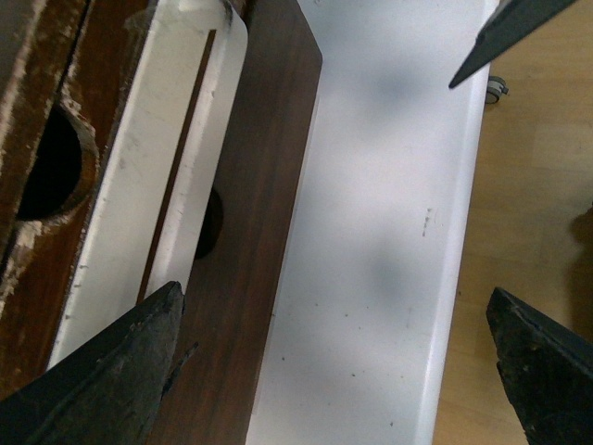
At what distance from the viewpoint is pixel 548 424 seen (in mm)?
79

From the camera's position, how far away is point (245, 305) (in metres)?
0.239

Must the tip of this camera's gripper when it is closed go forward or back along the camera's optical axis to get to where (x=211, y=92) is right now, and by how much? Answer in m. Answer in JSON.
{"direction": "forward", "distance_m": 0.036}

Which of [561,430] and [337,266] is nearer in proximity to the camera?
[561,430]

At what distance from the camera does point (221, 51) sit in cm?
14.1

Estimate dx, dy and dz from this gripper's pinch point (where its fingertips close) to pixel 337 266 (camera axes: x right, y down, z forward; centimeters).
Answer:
(2.2, 0.7, 17.3)

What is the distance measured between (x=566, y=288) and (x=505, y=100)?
0.496 meters

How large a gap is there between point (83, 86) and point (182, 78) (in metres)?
0.043

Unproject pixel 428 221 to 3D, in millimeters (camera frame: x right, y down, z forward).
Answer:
(92, -5, 258)

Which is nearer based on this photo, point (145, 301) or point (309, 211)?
point (145, 301)

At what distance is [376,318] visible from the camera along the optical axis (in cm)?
25.6

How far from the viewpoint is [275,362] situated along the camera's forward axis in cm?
27.6

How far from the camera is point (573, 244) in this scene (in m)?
0.849

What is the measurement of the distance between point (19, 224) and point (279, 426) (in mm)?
220

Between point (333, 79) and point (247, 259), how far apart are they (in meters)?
0.175

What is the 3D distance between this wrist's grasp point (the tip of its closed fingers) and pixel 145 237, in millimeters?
86

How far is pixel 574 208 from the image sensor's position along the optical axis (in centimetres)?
86.2

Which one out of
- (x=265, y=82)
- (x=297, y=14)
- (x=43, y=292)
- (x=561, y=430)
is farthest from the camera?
(x=297, y=14)

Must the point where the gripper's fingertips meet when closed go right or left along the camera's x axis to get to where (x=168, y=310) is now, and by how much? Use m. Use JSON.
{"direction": "left", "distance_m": 0.041}

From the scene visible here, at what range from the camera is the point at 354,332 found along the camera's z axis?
0.851ft

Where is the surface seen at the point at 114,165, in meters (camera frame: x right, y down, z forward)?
(-0.067, -0.023, 0.136)

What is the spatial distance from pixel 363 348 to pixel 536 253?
0.813 metres

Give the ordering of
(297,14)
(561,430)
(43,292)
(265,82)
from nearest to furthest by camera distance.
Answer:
1. (561,430)
2. (43,292)
3. (265,82)
4. (297,14)

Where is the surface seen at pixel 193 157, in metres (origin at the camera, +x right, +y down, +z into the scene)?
(-0.037, -0.025, 0.133)

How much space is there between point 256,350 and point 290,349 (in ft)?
0.088

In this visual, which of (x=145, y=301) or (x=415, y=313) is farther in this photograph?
(x=415, y=313)

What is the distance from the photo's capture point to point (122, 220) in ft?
0.459
